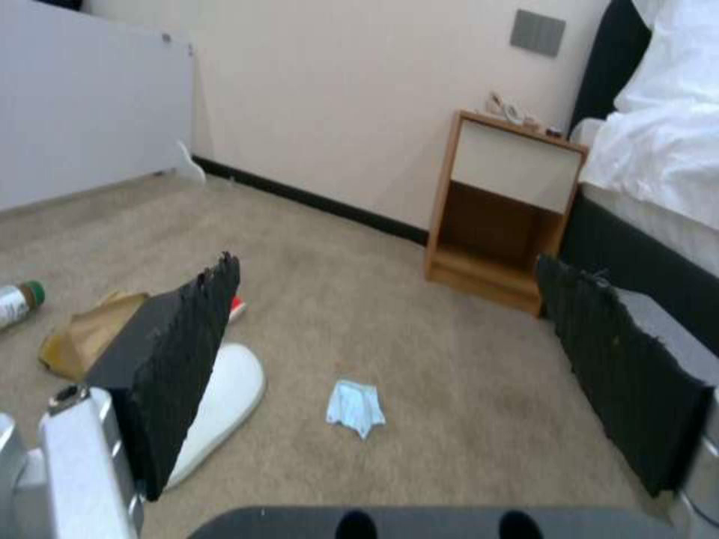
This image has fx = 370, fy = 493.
est. distance the floor slipper at (221, 407) to the spot at pixel (542, 239) (inches) ... 44
est. distance the mask at (354, 405) to the paper bag at (87, 337) (inches) ... 19
est. distance the spot at pixel (481, 359) to the spot at pixel (492, 330) (inches) ... 6
est. distance the spot at pixel (564, 70) to the spot at pixel (380, 293) (inches) ... 37
est. distance the spot at pixel (525, 109) to the spot at pixel (25, 316) (inches) ... 61
depth of the paper bag at (87, 337) (inches) ... 24
less depth (the spot at pixel (525, 109) vs the mask at (354, 405)) ... mask at (354, 405)
the spot at pixel (481, 359) z distance from camera (inches) ... 37
